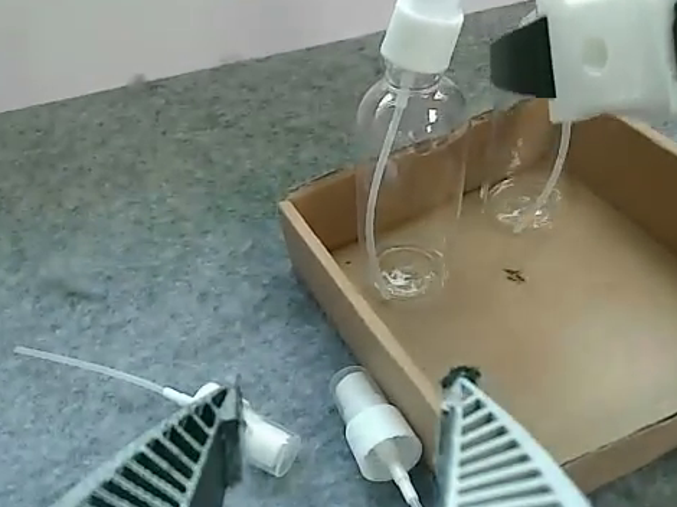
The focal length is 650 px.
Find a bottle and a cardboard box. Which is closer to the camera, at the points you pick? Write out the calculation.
Bottle: at (411, 121), depth ≈ 22.6 cm
Cardboard box: at (597, 349), depth ≈ 25.6 cm
Depths: 22.6 < 25.6
Closer: bottle
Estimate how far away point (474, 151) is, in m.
0.308
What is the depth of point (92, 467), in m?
0.257
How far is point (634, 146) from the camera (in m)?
0.281
